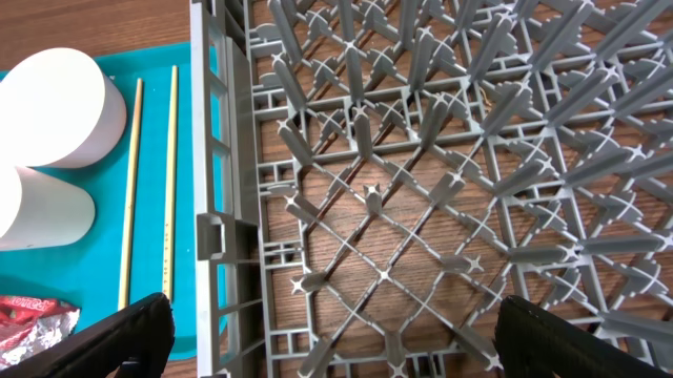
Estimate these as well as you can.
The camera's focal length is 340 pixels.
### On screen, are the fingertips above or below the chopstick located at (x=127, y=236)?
below

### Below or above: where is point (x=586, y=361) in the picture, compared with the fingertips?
below

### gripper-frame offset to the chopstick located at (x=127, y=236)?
left by 19.8 cm / down by 10.6 cm / forward by 20.2 cm

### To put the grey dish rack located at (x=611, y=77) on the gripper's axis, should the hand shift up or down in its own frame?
up

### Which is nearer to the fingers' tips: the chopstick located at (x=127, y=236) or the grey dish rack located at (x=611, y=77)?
grey dish rack

